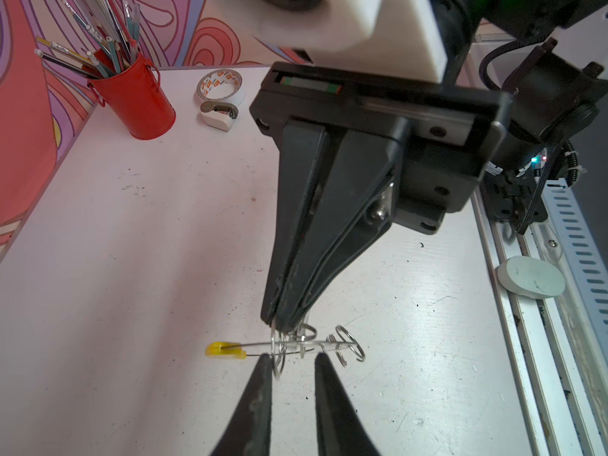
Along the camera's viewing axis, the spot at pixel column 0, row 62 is 39 centimeters out.
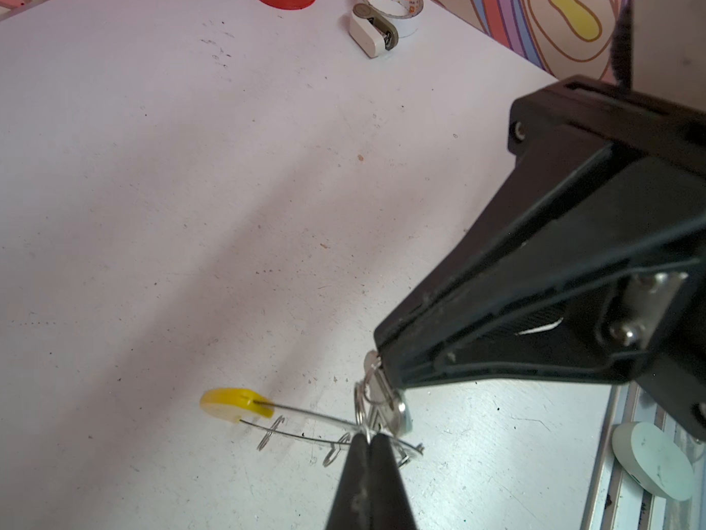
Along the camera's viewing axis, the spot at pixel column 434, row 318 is 9 centimeters out.
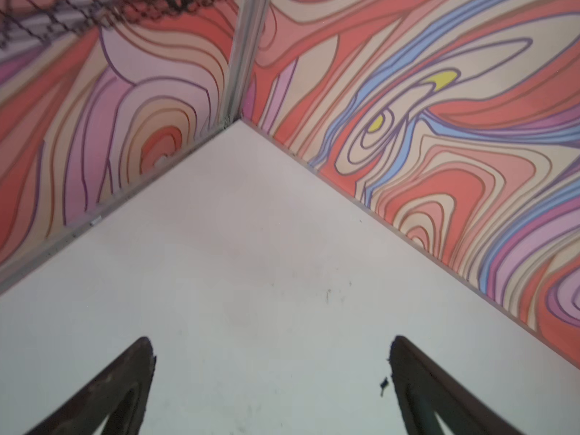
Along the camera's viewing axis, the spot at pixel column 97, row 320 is 25 centimeters out.
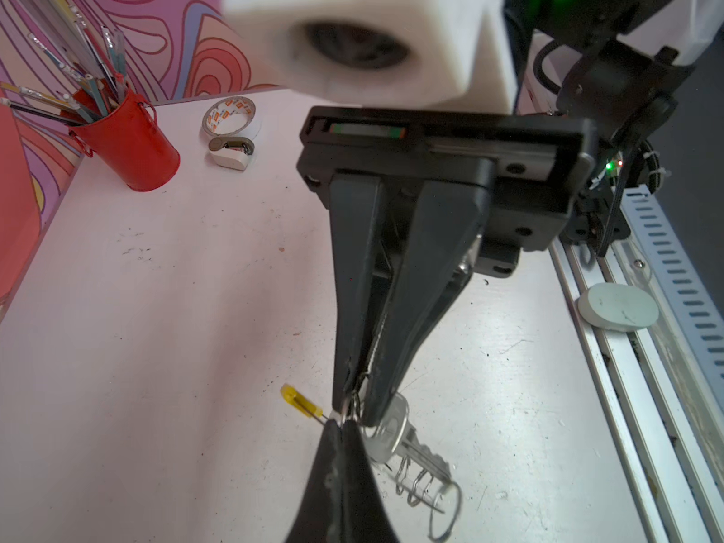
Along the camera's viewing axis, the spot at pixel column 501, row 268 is 14 centimeters out.
